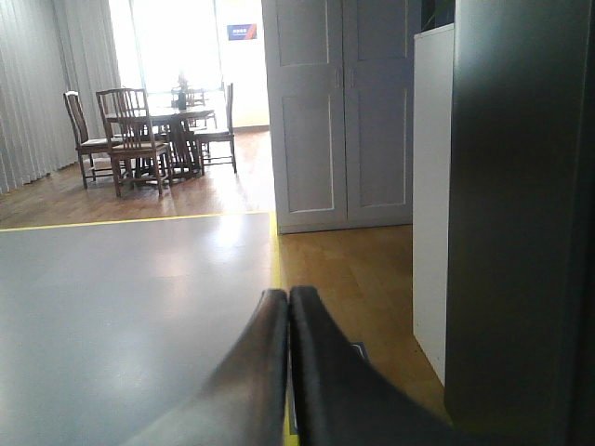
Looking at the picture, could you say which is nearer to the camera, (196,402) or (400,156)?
(196,402)

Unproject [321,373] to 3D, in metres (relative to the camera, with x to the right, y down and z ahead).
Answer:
(0.006, 0.029, 0.079)

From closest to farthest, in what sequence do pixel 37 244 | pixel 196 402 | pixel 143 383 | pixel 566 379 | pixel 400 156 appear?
pixel 196 402, pixel 566 379, pixel 143 383, pixel 400 156, pixel 37 244

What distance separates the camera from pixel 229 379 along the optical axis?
0.081 metres

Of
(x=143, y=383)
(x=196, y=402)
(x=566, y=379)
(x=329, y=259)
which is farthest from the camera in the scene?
(x=329, y=259)

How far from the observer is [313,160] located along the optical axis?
2.837 meters

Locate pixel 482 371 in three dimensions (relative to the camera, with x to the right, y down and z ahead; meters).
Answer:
(0.466, 0.393, 1.071)

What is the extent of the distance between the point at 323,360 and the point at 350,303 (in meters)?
2.025

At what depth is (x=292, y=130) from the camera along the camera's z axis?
2.776 m

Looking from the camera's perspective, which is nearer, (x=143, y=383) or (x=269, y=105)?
(x=143, y=383)

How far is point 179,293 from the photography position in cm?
230.6

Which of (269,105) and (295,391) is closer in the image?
(295,391)

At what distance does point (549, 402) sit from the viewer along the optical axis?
0.805 metres

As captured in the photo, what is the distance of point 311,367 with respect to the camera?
8.1 centimetres

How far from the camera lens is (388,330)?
5.927 ft

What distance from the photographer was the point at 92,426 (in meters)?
1.456

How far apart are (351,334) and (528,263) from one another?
1055 millimetres

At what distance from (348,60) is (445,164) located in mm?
1488

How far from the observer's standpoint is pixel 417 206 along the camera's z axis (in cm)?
163.7

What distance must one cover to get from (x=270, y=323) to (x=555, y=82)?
2.617 ft

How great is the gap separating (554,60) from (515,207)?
277 millimetres

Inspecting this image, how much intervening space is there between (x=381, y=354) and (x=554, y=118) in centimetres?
115.9

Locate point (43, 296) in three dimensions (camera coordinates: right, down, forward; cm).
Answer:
(-124.9, 48.9, 240.0)
